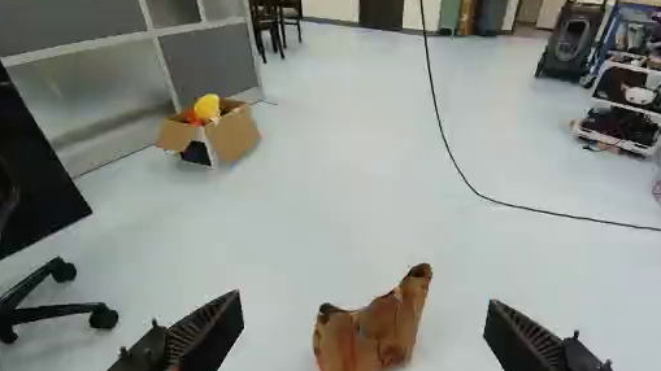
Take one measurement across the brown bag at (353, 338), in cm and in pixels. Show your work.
Real span ≈ 33.4 cm
Endpoints: (316, 354), (422, 310)
Apparent span = √((422 − 316)² + (354 − 310)²) = 115 px
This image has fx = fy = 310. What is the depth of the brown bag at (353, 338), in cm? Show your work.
Depth = focal length × real span / apparent span = 310 × 33.4 / 115 = 90.0 cm
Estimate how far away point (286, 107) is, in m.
2.92
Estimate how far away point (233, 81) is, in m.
2.58
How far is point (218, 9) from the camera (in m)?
2.19
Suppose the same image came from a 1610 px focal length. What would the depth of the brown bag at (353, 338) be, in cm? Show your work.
Depth = focal length × real span / apparent span = 1610 × 33.4 / 115 = 467.6 cm
